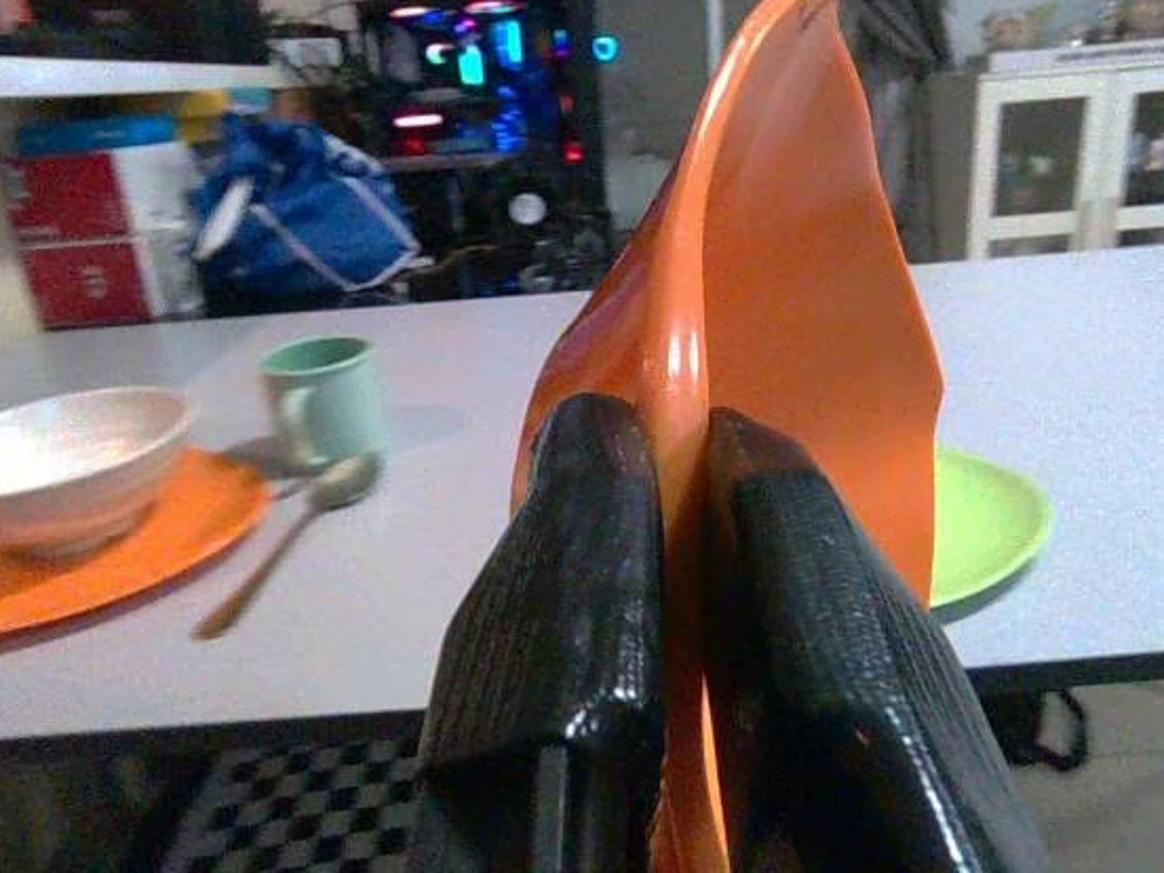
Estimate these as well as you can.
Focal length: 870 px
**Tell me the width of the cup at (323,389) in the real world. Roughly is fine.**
7 centimetres

